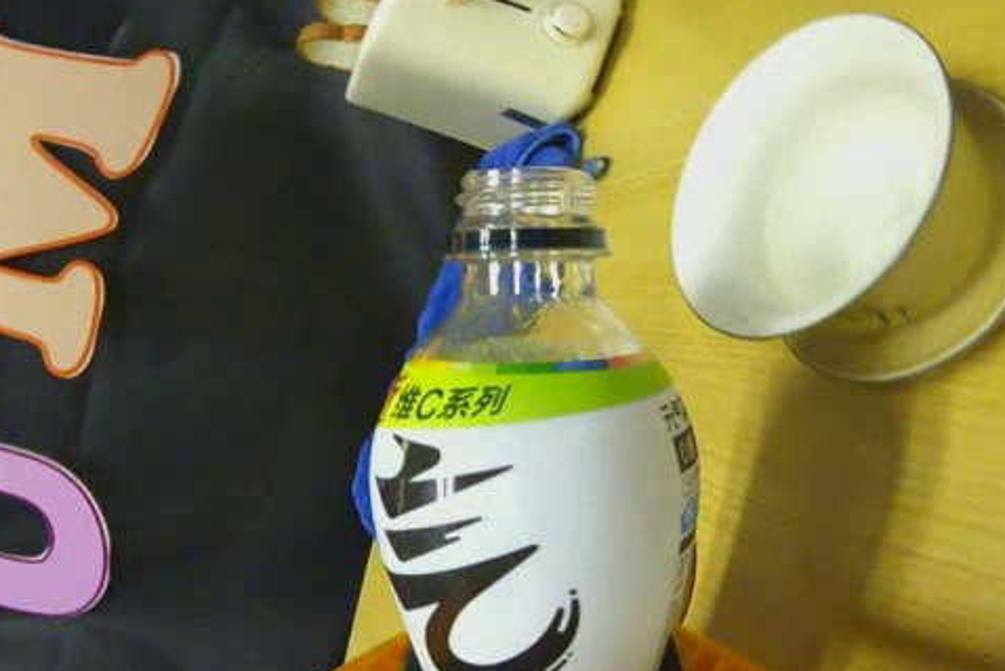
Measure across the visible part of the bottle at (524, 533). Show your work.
True size ≈ 5.1 cm
Endpoints: (379, 546), (695, 518)
Size in pixels = √((695 - 379)² + (546 - 518)²) = 317 px
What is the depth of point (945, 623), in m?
0.115
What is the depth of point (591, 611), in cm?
9.5
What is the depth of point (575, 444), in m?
0.094
